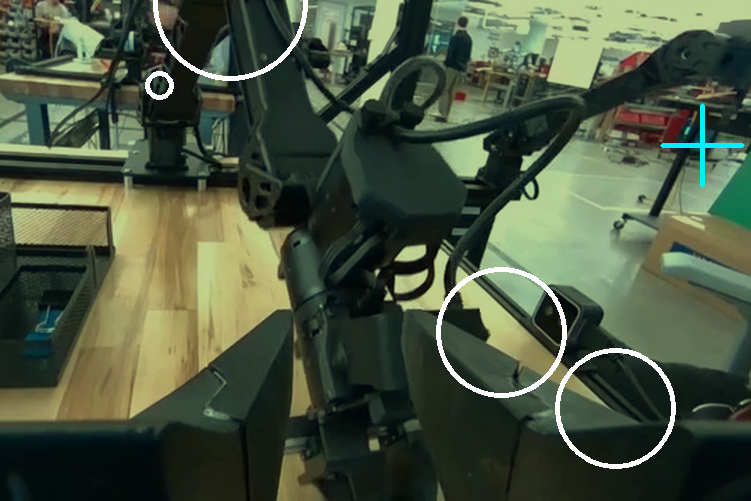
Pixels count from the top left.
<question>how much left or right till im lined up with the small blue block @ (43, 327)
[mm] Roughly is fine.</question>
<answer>left: 225 mm</answer>
